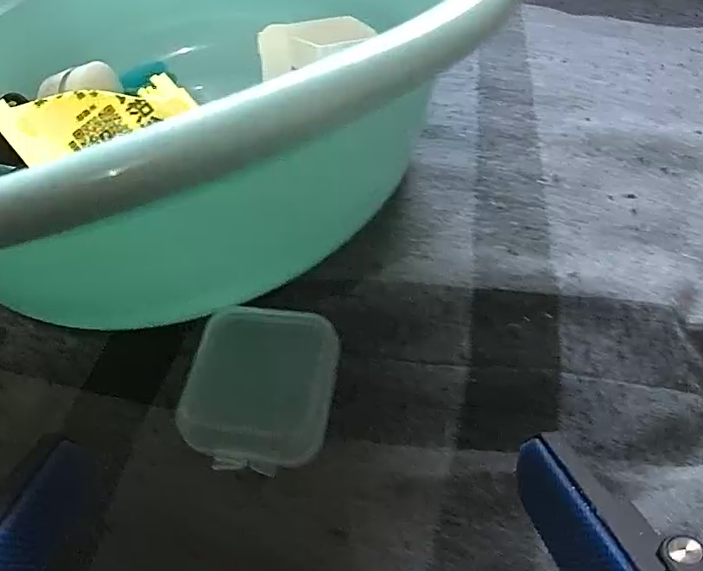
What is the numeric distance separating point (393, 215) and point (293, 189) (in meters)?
0.070

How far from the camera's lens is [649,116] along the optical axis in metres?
0.222

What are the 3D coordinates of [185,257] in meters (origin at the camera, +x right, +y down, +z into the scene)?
(-0.040, -0.007, 0.125)

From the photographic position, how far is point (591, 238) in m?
0.178

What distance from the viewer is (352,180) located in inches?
5.57

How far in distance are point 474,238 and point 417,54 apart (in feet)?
0.335

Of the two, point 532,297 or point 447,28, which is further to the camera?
point 532,297

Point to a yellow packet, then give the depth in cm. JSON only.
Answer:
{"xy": [93, 122], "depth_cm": 18.9}

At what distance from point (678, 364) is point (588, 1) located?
0.282 m

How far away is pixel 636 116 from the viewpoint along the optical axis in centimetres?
22.2

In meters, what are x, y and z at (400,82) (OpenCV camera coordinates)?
(0.009, -0.035, 0.088)

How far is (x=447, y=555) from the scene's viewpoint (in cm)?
11.9

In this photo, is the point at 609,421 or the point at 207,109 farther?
the point at 609,421

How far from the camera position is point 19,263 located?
4.22 inches

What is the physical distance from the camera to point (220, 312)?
15.3 centimetres

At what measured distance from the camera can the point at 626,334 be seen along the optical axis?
0.497ft

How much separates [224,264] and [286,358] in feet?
0.100

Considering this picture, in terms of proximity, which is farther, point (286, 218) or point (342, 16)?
point (342, 16)

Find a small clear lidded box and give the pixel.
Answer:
[261,398]
